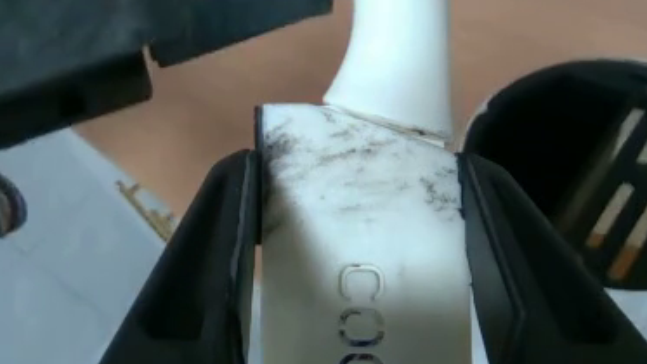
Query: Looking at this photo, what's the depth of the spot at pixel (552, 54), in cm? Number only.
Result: 61.9
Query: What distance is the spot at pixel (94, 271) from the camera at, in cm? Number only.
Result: 125.6
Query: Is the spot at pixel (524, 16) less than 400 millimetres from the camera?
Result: no
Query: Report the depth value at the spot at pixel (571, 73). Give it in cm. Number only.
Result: 30.8
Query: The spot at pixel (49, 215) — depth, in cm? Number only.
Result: 111.7
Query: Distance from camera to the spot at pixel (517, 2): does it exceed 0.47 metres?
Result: yes
